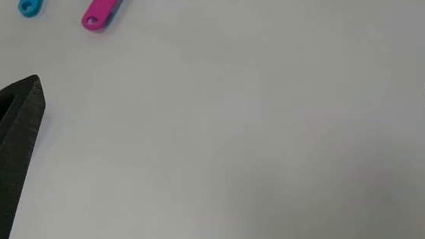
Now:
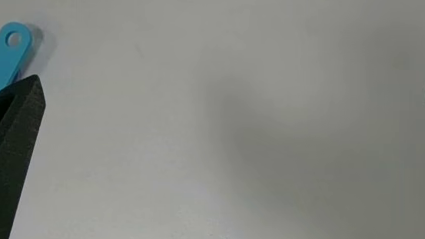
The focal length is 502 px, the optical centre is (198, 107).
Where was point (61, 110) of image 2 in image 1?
[59, 162]
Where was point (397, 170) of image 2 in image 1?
[293, 181]
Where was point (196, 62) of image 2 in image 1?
[153, 122]
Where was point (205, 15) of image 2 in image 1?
[157, 92]
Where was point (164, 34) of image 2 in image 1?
[130, 106]
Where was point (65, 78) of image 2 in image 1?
[61, 140]
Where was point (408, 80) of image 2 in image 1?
[294, 122]
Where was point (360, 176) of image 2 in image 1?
[268, 187]
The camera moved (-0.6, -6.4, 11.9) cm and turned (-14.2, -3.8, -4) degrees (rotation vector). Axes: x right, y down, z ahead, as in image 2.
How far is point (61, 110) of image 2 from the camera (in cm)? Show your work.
In image 1: (59, 162)
Lens distortion: small
Corrected for the turn = (59, 162) rotated by (14.2, 3.8, 4) degrees = (95, 28)
Parallax in y = 28 - 110 = -82 px
Pixels from centre = 28 - 107 = -79 px
Depth = (focal length * move down - pixels from centre * move ahead) / parallax = (502 * (-6.4) - (-79) * 11.9) / (-82) = (-3212.8 - (-940.1)) / (-82) = -2272.7 / (-82) = 27.7 cm
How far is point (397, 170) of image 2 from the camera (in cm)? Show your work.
In image 1: (293, 181)
Lens distortion: small
Corrected for the turn = (293, 181) rotated by (14.2, 3.8, 4) degrees = (326, 64)
Parallax in y = 64 - 170 = -106 px
Pixels from centre = 64 - 107 = -43 px
Depth = (focal length * move down - pixels from centre * move ahead) / parallax = (502 * (-6.4) - (-43) * 11.9) / (-106) = (-3212.8 - (-511.7)) / (-106) = -2701.1 / (-106) = 25.5 cm
